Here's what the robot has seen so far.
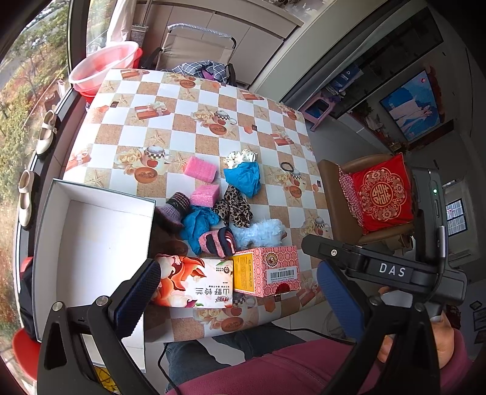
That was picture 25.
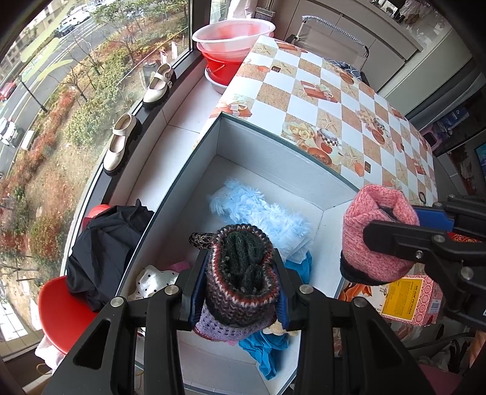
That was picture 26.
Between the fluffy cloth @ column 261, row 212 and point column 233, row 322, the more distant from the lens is the fluffy cloth @ column 261, row 212.
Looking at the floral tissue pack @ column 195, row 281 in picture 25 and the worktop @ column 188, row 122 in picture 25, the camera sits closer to the floral tissue pack.
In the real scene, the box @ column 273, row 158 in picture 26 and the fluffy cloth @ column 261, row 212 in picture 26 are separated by 2.8 in, point to point.
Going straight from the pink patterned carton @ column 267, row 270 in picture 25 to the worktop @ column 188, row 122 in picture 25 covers 17.3 in.
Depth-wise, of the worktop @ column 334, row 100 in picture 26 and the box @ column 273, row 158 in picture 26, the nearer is the box.
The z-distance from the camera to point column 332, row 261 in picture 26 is 7.9 in.
